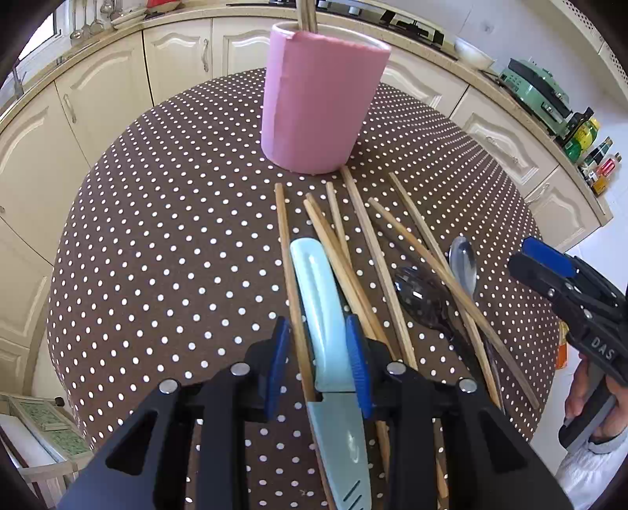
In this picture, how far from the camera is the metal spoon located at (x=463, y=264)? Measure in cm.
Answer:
about 16.5 centimeters
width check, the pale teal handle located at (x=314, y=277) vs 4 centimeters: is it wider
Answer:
no
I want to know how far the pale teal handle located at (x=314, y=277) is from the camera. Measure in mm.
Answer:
about 134 millimeters
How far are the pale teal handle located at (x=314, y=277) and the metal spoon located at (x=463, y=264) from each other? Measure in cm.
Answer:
about 12.0 centimeters
